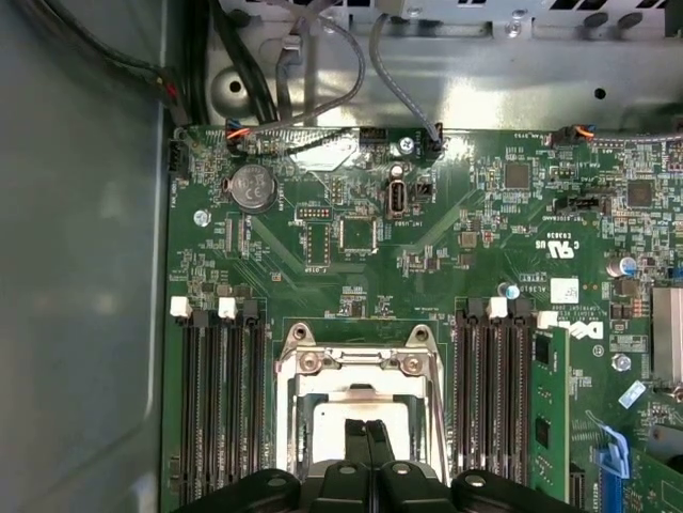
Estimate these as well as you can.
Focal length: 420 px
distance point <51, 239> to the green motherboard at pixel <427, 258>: 0.144 meters
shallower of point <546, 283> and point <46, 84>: Point <46, 84>
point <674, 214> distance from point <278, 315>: 0.191 meters
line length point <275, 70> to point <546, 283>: 0.169 meters
